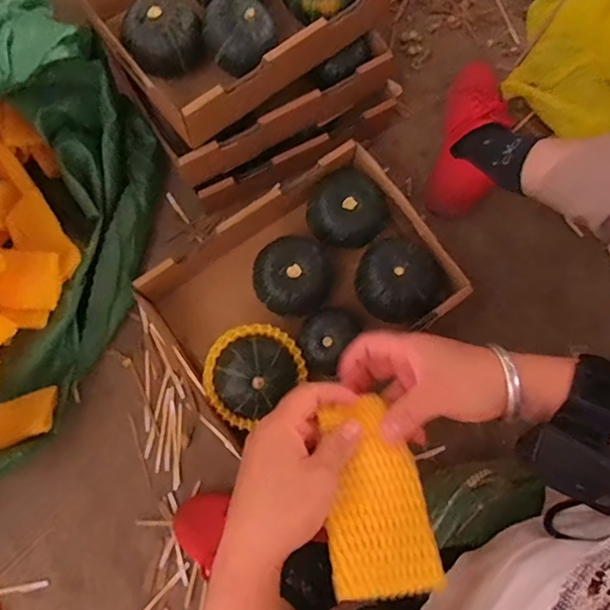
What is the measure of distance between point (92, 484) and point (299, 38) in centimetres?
59.1

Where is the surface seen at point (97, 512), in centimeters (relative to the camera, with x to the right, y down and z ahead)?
(-26.0, 25.9, 62.5)

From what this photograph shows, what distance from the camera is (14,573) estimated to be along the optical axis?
1.993 feet

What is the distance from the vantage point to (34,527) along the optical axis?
2.032 feet

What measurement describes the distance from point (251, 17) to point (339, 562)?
1.734ft

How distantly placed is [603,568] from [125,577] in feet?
1.778

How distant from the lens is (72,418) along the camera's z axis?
636mm

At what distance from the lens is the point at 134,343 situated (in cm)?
65.8

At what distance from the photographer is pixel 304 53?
0.581 m

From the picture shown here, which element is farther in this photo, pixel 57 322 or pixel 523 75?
pixel 523 75

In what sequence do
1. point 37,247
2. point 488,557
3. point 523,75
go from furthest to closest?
point 523,75 > point 37,247 > point 488,557

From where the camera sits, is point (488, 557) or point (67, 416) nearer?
point (488, 557)

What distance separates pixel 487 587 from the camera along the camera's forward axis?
0.335m

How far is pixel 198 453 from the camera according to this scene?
635 mm

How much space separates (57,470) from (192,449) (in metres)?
0.170

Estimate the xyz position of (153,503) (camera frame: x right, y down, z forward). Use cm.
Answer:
(-18.9, 24.7, 62.3)

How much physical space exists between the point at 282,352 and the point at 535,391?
26.7 cm

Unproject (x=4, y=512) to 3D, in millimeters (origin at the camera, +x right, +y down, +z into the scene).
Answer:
(-373, 256, 619)

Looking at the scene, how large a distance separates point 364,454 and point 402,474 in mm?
28

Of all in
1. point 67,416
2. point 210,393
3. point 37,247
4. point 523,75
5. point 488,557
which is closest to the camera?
point 488,557

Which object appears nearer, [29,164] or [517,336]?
[29,164]

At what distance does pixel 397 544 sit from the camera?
1.025ft

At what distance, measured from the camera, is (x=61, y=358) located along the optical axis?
62.5 cm
